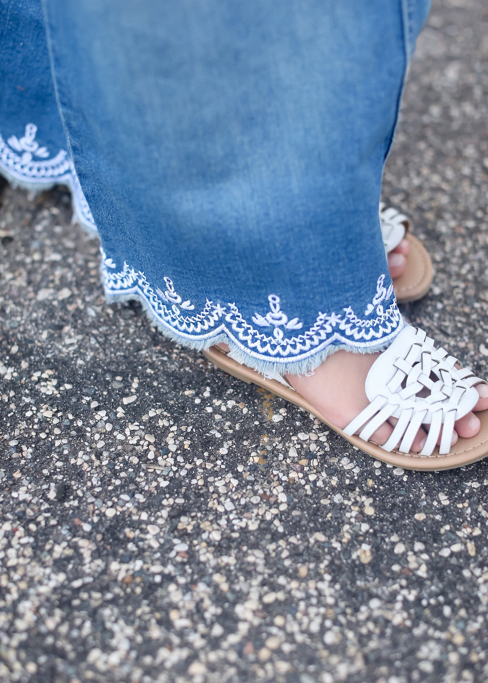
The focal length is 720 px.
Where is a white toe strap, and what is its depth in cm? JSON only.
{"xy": [415, 394], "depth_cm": 50.5}
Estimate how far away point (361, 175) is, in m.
0.432
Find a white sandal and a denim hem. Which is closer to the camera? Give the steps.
White sandal: at (414, 256), depth: about 62.7 cm
Denim hem: at (247, 334), depth: about 48.8 cm
Depths: 48.8 < 62.7
Answer: denim hem
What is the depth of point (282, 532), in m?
0.486
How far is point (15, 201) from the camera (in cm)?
69.8
